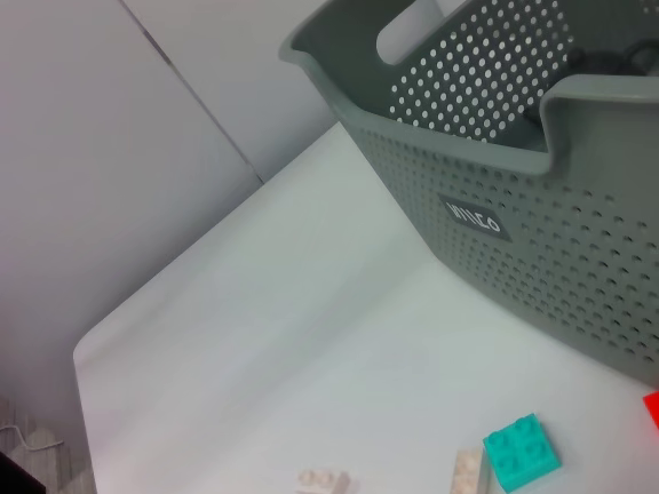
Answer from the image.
Which object, the teal block at x=522, y=456 or the small white block at x=324, y=485, has more distance to the camera?
Answer: small white block
5 cm: is the teal block at x=522, y=456 wider than that?
Answer: no
Distance from the small dark label at x=478, y=217 to the small white block at x=324, y=485, in cm? Leave out the unit.
Answer: 19.5
